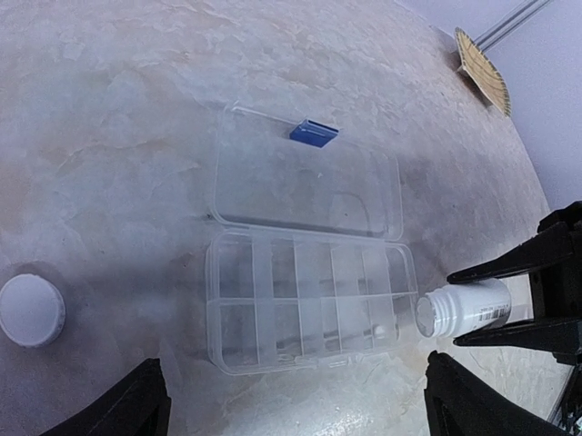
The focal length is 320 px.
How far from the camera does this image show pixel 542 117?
1.846 ft

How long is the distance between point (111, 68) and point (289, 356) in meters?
0.194

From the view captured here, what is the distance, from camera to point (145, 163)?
15.2 cm

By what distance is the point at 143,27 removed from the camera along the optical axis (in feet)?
0.591

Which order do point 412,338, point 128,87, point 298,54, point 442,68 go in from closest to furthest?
point 128,87 < point 412,338 < point 298,54 < point 442,68

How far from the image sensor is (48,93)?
0.134m

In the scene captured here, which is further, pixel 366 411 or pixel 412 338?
pixel 412 338

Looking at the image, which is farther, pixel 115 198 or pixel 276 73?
pixel 276 73

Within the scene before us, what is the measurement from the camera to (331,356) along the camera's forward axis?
0.540 ft

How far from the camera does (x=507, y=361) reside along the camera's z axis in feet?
0.829

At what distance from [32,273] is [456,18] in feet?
2.696

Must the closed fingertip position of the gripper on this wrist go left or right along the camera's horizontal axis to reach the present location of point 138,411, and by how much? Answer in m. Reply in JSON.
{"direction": "left", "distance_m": 0.046}

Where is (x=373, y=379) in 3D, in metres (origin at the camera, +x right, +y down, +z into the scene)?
(0.049, 0.096, 0.172)

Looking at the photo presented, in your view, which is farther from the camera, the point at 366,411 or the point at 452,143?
the point at 452,143

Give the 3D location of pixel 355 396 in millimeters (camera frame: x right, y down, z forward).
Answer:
(36, 102, 162)

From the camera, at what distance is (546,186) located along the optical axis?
57.6 centimetres

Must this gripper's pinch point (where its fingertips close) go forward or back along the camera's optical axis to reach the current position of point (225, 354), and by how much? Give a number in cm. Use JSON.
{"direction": "forward", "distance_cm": 4.4}

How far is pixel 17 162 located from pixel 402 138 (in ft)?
0.952

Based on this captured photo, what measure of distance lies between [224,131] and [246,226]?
60 mm

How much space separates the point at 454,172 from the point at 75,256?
33.5 cm

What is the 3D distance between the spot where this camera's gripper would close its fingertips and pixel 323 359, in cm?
7.4

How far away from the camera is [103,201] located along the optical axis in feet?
0.441

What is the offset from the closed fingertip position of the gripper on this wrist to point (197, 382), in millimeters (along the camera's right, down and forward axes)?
(-43, 23, 33)

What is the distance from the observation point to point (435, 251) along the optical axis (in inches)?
9.58

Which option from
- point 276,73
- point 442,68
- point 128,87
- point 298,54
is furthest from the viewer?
point 442,68

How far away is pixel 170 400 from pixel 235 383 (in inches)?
1.26

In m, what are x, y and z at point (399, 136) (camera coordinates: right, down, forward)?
(0.098, -0.075, 0.277)
